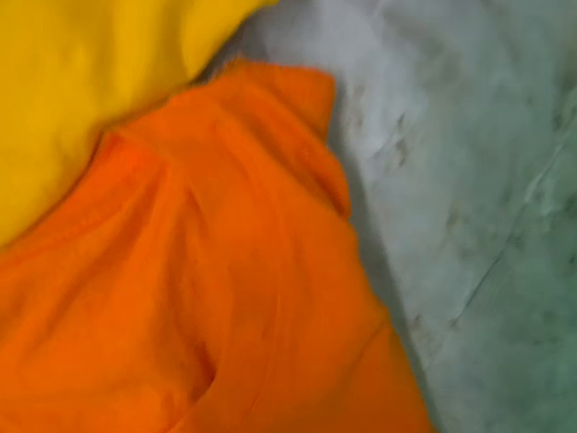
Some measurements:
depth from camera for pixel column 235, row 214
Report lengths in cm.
14.6 cm
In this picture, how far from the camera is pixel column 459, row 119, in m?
0.196 m
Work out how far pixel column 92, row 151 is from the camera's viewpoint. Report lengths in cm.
14.5 cm
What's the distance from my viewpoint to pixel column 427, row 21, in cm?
19.1 cm
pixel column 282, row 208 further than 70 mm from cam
yes
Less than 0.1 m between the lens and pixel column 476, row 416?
no
